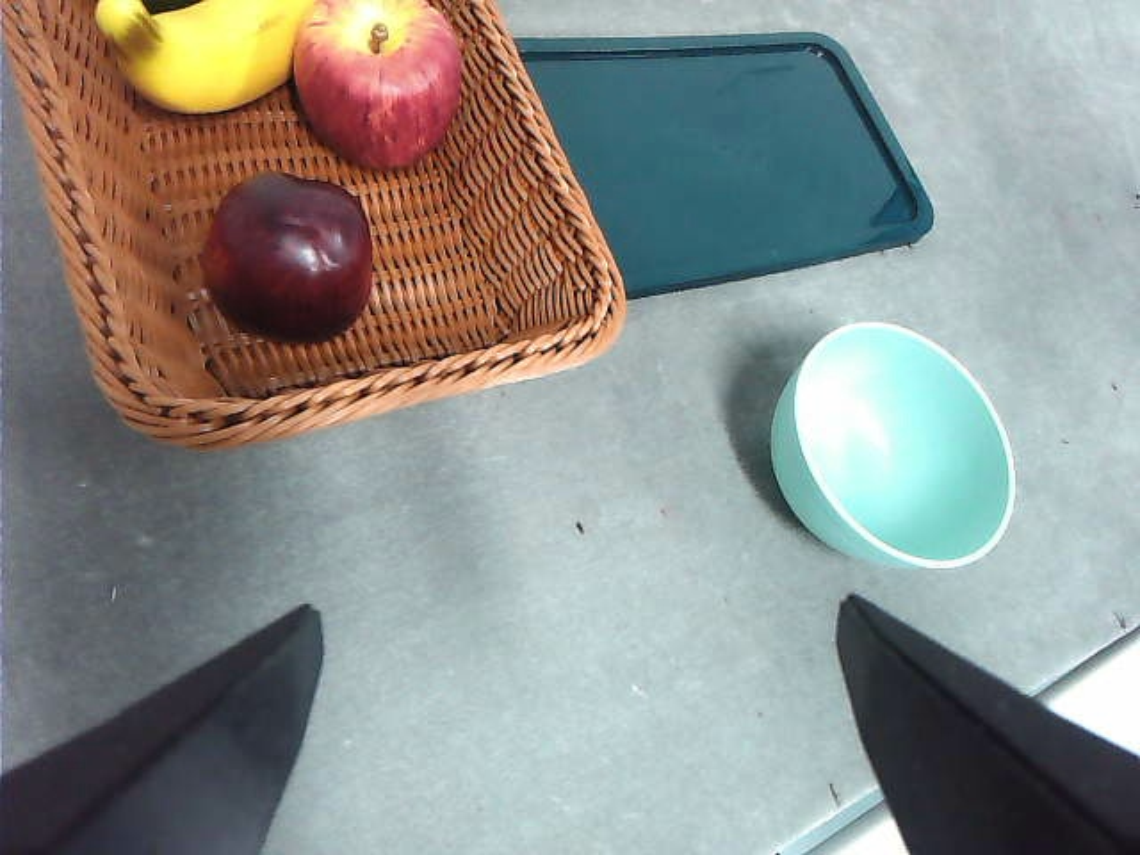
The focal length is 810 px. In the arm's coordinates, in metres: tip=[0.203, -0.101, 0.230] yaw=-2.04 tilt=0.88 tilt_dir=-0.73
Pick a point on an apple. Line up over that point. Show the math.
Apple: pixel (378, 77)
Spot straight below the gripper: (416, 763)
Gap right in the picture ≈ -0.051 m
Gap up in the picture ≈ 0.246 m
Picture right, in the arm's axes = (cos(yaw), sin(yaw)) = (cos(-2.04), sin(-2.04)) = (-0.452, -0.892)
Picture up, in the arm's axes = (-sin(yaw), cos(yaw)) = (0.892, -0.452)
Move = gap right × picture right + gap up × picture up = -0.051 × (-0.452, -0.892) + 0.246 × (0.892, -0.452) = (0.242, -0.066) m
Goal = tip + move = (0.203, -0.101) + (0.242, -0.066) = (0.445, -0.167) m
Length of the move = √(0.242² + (-0.066)²) = 0.251 m
Lined up before moving (within 0.02 m)? 0.251 ≥ 0.02, so no
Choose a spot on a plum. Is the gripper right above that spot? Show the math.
Plum: pixel (287, 255)
Spot straight below the gripper: (416, 763)
Gap right in the picture ≈ -0.071 m
Gap up in the picture ≈ 0.158 m
Picture right, in the arm's axes = (cos(yaw), sin(yaw)) = (cos(-2.04), sin(-2.04)) = (-0.452, -0.892)
Picture up, in the arm's axes = (-sin(yaw), cos(yaw)) = (0.892, -0.452)
Move = gap right × picture right + gap up × picture up = -0.071 × (-0.452, -0.892) + 0.158 × (0.892, -0.452) = (0.173, -0.008) m
Goal = tip + move = (0.203, -0.101) + (0.173, -0.008) = (0.376, -0.109) m
Length of the move = √(0.173² + (-0.008)²) = 0.173 m
Lined up (within 0.02 m)? 0.173 ≥ 0.02, so no
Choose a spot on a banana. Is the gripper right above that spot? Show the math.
Banana: pixel (203, 52)
Spot straight below the gripper: (416, 763)
Gap right in the picture ≈ -0.116 m
Gap up in the picture ≈ 0.246 m
Picture right, in the arm's axes = (cos(yaw), sin(yaw)) = (cos(-2.04), sin(-2.04)) = (-0.452, -0.892)
Picture up, in the arm's axes = (-sin(yaw), cos(yaw)) = (0.892, -0.452)
Move = gap right × picture right + gap up × picture up = -0.116 × (-0.452, -0.892) + 0.246 × (0.892, -0.452) = (0.272, -0.008) m
Goal = tip + move = (0.203, -0.101) + (0.272, -0.008) = (0.475, -0.109) m
Length of the move = √(0.272² + (-0.008)²) = 0.272 m
Lined up (within 0.02 m)? 0.272 ≥ 0.02, so no
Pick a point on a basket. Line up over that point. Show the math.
Basket: pixel (533, 234)
Spot straight below the gripper: (416, 763)
Gap right in the picture ≈ 0.023 m
Gap up in the picture ≈ 0.215 m
Picture right, in the arm's axes = (cos(yaw), sin(yaw)) = (cos(-2.04), sin(-2.04)) = (-0.452, -0.892)
Picture up, in the arm's axes = (-sin(yaw), cos(yaw)) = (0.892, -0.452)
Move = gap right × picture right + gap up × picture up = 0.023 × (-0.452, -0.892) + 0.215 × (0.892, -0.452) = (0.181, -0.118) m
Goal = tip + move = (0.203, -0.101) + (0.181, -0.118) = (0.384, -0.219) m
Length of the move = √(0.181² + (-0.118)²) = 0.216 m
Lined up before moving (within 0.02 m)? 0.216 ≥ 0.02, so no
